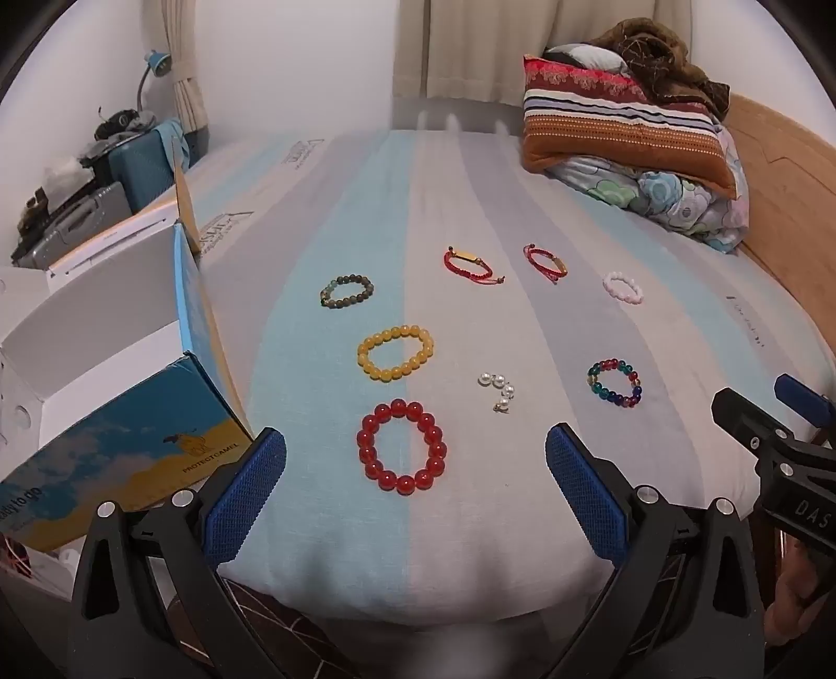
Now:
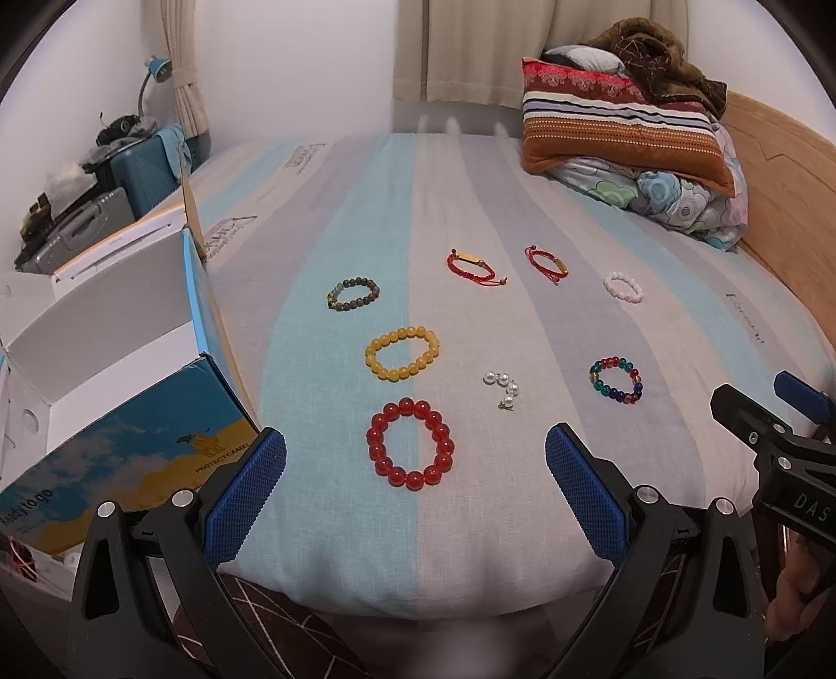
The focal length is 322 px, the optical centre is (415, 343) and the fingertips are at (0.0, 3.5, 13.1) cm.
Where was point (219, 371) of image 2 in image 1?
[203, 370]
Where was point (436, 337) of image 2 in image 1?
[430, 337]
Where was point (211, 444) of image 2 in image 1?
[198, 444]
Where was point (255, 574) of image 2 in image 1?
[244, 577]
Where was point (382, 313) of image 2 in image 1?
[376, 311]
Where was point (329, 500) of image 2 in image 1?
[319, 503]
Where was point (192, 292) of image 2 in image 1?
[180, 289]
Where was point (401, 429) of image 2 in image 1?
[392, 431]
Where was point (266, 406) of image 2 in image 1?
[257, 405]
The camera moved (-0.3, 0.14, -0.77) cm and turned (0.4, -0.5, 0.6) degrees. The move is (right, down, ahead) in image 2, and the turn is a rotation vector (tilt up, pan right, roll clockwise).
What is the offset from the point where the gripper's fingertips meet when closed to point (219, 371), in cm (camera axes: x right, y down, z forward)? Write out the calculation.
In image 1: (203, 370)
Lens distortion: too large to triangulate
Depth by eye ≈ 16.5 cm
Right of the camera ≈ -11.7 cm
Down from the camera ≈ 1.6 cm
From the fingertips = (right, down, depth) - fingertips = (-11.7, 1.6, 16.5) - (0.0, 3.5, 13.1) = (-11.7, -1.9, 3.4) cm
Is that point where the fingertips would close? no
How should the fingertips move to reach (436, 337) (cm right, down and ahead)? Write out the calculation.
In image 1: (430, 337)
Lens distortion: small
Corrected for the turn = (430, 337) rotated by (-0.4, 0.5, -0.6) degrees = (433, 339)
Disparity in x = 433 - 436 = -3 px, too small to triangulate
Depth by eye ≈ 32.1 cm
Right of the camera = (x - centre x) * depth / focal length = (436 - 415) * 32.1 / 322 = 2.1 cm
Down from the camera = (y - centre y) * depth / focal length = (337 - 343) * 32.1 / 322 = -0.6 cm
From the fingertips = (right, down, depth) - fingertips = (2.1, -0.6, 32.1) - (0.0, 3.5, 13.1) = (2.1, -4.1, 19.0) cm
Is that point where the fingertips would close? no
